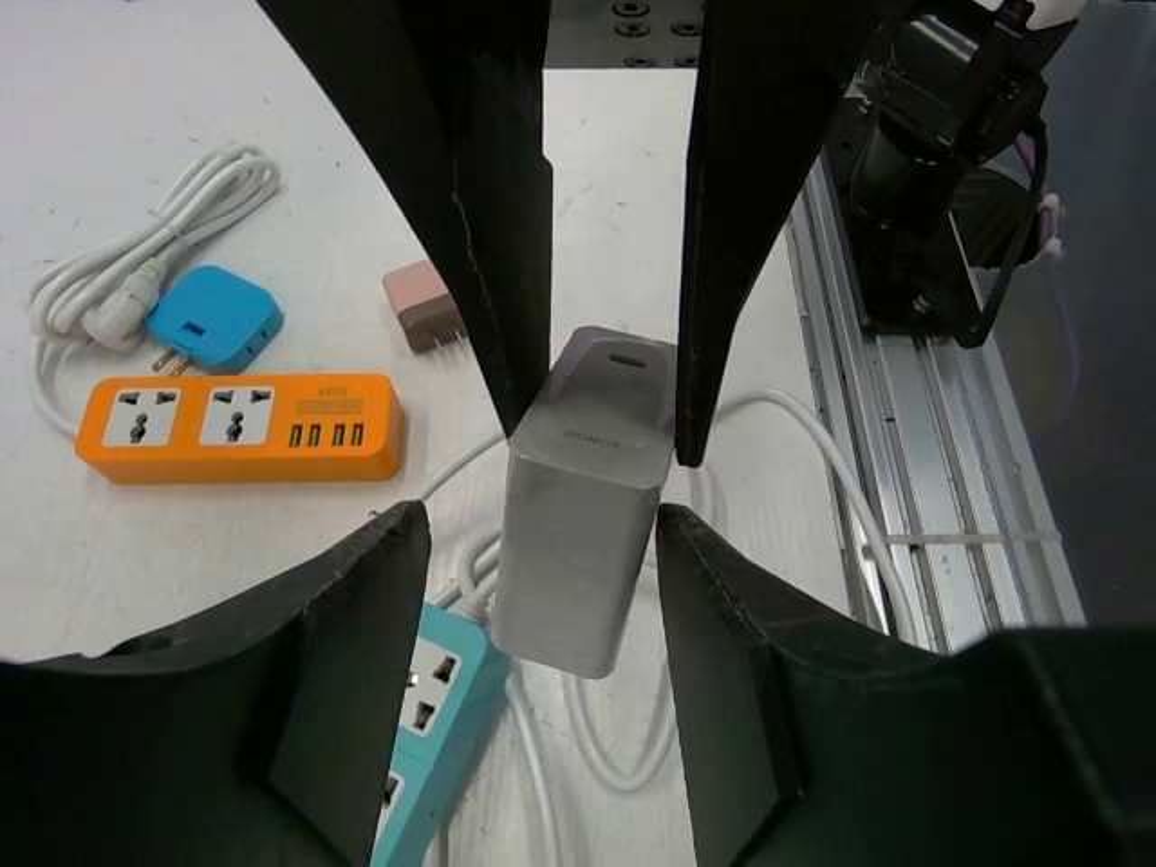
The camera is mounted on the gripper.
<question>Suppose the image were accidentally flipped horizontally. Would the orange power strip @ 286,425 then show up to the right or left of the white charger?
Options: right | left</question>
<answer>right</answer>
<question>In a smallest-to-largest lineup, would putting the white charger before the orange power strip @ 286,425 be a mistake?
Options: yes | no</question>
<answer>no</answer>
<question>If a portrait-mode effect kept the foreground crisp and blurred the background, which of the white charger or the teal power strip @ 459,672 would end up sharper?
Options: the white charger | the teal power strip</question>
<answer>the white charger</answer>
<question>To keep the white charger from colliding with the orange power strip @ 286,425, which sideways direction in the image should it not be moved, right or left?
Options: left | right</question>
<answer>left</answer>
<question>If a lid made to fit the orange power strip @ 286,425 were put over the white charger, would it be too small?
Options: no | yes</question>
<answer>no</answer>
